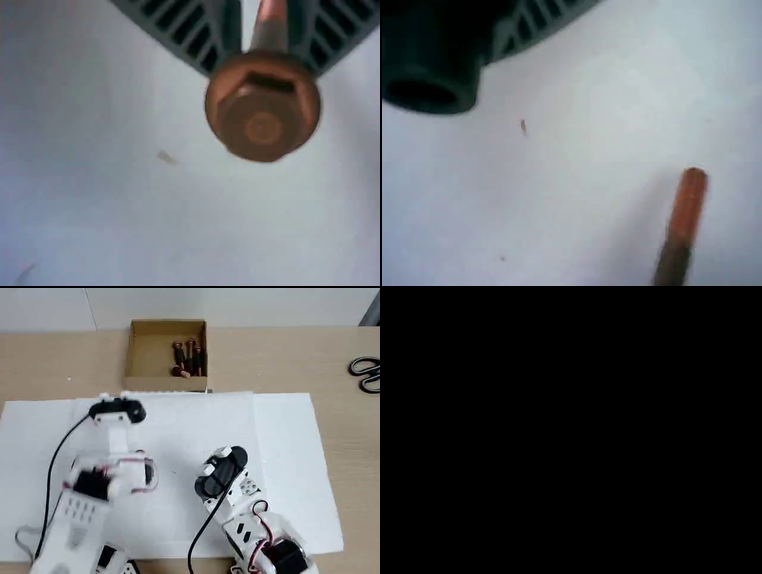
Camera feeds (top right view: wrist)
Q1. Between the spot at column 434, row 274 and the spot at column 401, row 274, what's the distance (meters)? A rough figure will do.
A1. 0.02 meters

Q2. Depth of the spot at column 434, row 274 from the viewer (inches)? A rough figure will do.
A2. 7 inches

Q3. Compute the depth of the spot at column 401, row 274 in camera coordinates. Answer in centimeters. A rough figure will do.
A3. 18 centimeters

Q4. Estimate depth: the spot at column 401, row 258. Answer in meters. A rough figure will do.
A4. 0.18 meters

